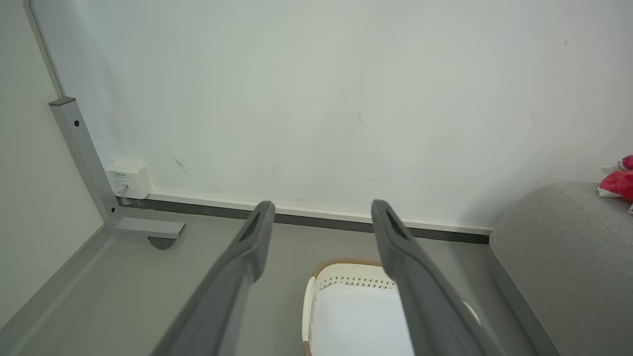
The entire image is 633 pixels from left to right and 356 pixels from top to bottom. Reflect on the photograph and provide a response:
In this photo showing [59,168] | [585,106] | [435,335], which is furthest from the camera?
[585,106]

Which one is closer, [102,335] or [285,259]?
[102,335]

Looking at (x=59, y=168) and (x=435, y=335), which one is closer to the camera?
(x=435, y=335)

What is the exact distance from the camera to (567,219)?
0.474 m

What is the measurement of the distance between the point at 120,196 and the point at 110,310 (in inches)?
12.90

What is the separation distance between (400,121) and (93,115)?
78.6 centimetres

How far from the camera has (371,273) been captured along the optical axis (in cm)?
52.1

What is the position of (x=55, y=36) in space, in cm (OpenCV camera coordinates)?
(-58.8, -33.9, 49.5)

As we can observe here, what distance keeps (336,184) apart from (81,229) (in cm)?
62.5

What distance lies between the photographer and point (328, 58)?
1.717 feet

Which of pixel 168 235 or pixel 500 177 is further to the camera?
pixel 500 177

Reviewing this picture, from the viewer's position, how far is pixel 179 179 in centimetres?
70.4

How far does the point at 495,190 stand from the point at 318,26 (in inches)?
26.26

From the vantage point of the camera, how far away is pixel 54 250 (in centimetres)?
45.8

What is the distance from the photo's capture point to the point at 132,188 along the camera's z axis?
66.5 cm

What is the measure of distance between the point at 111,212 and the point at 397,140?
2.435ft

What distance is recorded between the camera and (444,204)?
74.0 centimetres

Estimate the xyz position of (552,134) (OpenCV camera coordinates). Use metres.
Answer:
(0.615, -0.141, 0.606)

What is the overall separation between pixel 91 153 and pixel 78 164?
3.4cm

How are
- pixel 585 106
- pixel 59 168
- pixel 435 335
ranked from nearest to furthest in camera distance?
pixel 435 335 → pixel 59 168 → pixel 585 106

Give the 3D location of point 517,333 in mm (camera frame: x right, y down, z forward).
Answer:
(485, 354, 557)

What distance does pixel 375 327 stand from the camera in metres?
0.476

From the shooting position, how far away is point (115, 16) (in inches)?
18.84
